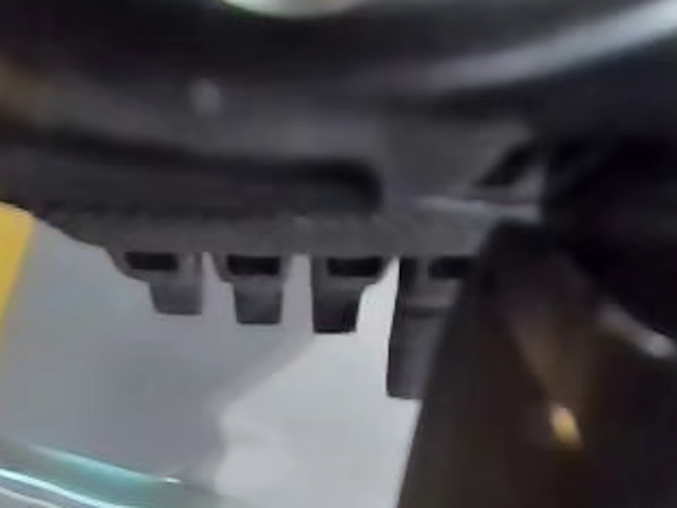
Q: Depth reading at point (541, 198)? Use millimetres. Digits only.
A: 65
Q: For this image, determine the depth of point (428, 485). Use millimetres. Digits only.
A: 59
Q: Estimate how far from the lens point (556, 140) is. Use millimetres. Digits only.
A: 60
Q: what depth is point (103, 157) at
Use millimetres. Digits only.
A: 64
